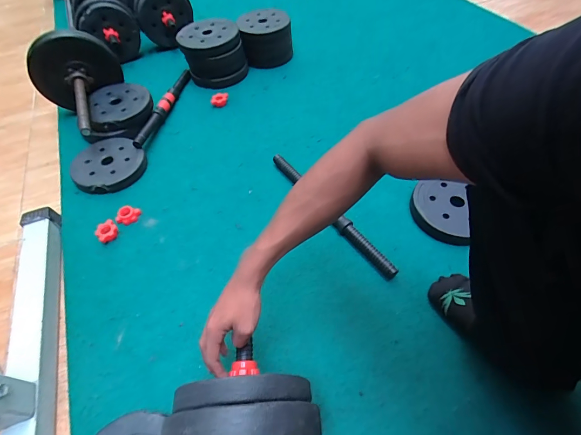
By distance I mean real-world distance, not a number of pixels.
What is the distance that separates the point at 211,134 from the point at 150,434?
27.28 inches

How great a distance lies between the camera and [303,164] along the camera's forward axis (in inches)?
32.18

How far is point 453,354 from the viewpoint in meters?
0.537

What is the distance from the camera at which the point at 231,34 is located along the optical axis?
91.4cm

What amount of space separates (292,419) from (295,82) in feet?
2.979

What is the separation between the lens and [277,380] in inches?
14.86

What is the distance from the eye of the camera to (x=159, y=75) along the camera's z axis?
3.405 feet

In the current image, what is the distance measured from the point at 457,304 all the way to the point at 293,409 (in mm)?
351

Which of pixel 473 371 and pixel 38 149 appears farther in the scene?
pixel 38 149

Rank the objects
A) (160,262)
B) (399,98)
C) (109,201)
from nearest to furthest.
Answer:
(160,262) < (109,201) < (399,98)

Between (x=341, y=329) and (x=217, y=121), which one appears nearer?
(x=341, y=329)

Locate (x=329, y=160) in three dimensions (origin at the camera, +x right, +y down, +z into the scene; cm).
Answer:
(4.6, -6.7, 38.1)

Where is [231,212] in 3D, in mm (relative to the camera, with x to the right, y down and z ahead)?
(-131, -10, 731)

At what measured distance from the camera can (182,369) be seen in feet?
1.779

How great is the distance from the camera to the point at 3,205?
0.778 meters

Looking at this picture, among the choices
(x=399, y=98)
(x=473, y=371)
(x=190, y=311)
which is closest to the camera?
(x=473, y=371)

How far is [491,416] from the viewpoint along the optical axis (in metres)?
0.486

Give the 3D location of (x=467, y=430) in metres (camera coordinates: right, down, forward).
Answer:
(0.262, 0.315, 0.480)

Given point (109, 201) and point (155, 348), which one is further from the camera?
point (109, 201)

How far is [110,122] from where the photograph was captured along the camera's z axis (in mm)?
844

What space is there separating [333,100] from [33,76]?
0.789 m

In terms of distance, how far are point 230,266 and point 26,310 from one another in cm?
37.7

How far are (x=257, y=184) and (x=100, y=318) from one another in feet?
1.402
